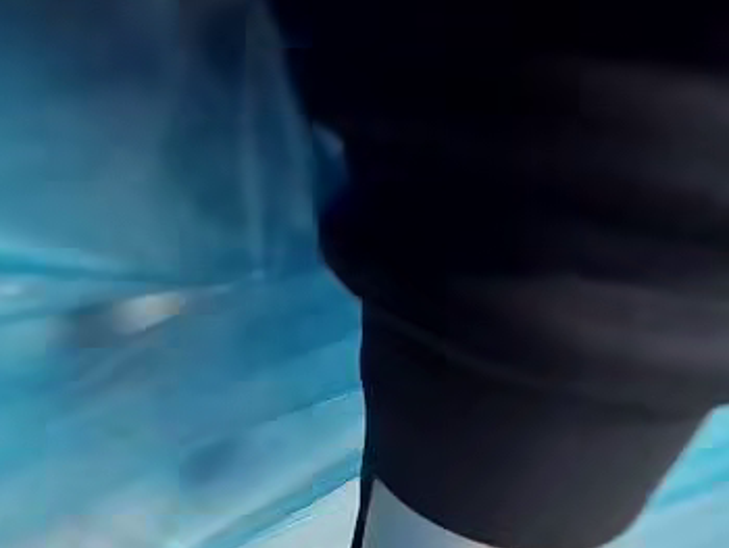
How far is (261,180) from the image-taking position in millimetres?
124

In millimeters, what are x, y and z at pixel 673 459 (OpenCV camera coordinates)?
(42, 25, 85)

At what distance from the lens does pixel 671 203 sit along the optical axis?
0.074 meters

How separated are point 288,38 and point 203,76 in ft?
0.158

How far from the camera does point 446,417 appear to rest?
3.14 inches

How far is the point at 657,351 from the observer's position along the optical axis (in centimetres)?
7.1

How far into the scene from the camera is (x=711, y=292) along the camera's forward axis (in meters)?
0.075

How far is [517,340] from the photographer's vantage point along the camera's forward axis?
73mm

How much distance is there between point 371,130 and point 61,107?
87mm

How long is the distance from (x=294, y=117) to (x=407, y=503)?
71 millimetres

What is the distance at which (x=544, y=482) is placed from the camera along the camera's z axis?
0.079 metres

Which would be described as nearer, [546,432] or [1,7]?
[546,432]

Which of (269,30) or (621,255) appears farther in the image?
(269,30)

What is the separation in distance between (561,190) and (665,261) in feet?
0.049

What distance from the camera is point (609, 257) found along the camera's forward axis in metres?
0.077

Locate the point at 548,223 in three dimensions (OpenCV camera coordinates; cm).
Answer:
(2.7, -0.7, 9.9)

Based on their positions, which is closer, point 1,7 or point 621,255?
point 621,255

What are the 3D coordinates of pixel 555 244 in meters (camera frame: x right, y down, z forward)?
(0.022, -0.003, 0.077)

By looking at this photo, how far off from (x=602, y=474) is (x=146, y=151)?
0.333ft

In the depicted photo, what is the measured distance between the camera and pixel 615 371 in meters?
0.072
